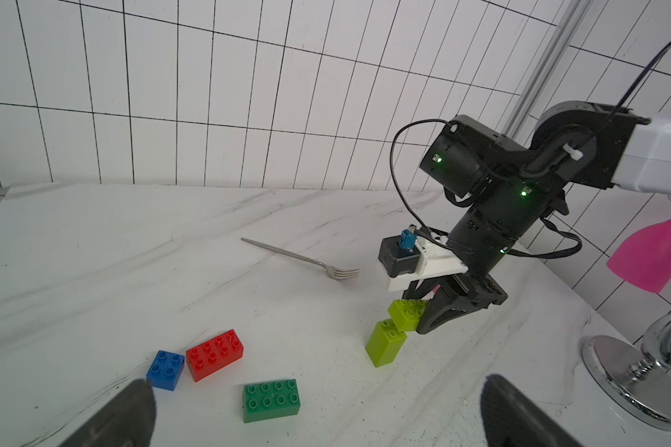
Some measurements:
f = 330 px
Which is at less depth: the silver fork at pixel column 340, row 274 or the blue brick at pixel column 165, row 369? The blue brick
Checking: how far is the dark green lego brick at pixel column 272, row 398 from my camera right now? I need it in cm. Around 37 centimeters
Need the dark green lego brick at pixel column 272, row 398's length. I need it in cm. Around 6 centimeters
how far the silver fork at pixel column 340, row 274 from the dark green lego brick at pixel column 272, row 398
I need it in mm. Around 240 millimeters
